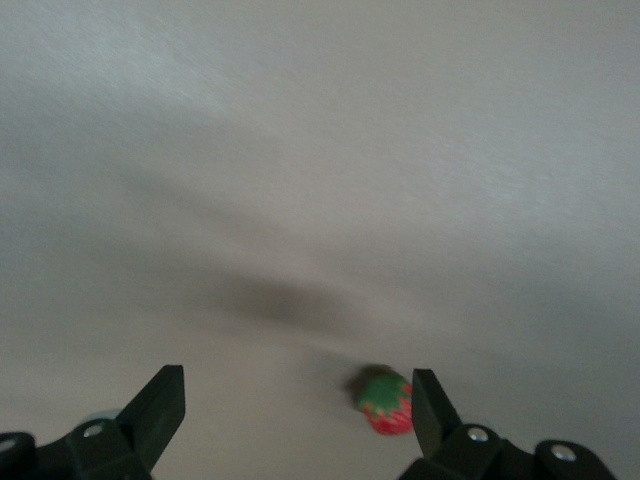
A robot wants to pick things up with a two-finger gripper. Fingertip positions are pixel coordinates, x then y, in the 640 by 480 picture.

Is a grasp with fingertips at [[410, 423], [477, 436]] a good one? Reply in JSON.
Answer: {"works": false, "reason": "misses"}

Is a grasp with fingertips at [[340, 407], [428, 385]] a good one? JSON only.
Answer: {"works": true}

